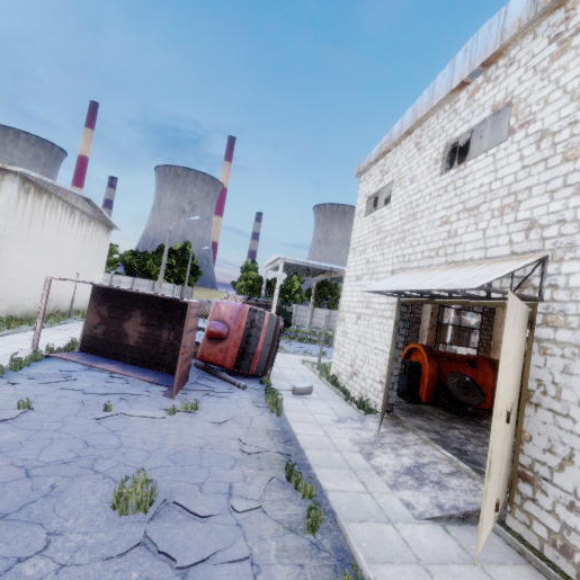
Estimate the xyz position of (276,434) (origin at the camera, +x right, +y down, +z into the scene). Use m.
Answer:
(-0.34, 3.89, 9.84)

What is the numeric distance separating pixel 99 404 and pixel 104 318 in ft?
21.2

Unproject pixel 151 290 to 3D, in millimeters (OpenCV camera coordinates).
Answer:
(-19361, -43, 51469)

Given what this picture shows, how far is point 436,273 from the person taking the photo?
9.67m

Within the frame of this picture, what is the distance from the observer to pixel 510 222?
8.11m

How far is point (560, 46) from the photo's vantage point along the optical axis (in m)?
7.49

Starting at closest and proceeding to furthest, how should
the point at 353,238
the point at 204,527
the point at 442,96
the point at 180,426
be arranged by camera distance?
the point at 204,527, the point at 180,426, the point at 442,96, the point at 353,238

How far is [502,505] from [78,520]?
7.23 meters

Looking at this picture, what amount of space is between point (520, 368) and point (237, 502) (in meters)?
5.90

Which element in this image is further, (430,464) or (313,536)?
(430,464)

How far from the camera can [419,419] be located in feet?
40.6

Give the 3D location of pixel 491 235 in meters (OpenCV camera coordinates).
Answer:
(4.97, -1.33, 8.66)

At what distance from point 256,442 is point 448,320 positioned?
1429 inches

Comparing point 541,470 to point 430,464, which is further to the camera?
point 430,464

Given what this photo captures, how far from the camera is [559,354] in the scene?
21.1 ft

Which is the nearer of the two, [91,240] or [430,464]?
[430,464]

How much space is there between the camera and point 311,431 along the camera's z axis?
1058 cm

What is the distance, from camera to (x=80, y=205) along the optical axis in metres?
27.0

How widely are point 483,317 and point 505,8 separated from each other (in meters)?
15.4

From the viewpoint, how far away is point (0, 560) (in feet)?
14.8

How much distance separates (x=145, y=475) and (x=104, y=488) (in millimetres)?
669

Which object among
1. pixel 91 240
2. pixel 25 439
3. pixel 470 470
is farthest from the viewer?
pixel 91 240

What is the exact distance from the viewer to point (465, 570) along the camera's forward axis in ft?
18.0
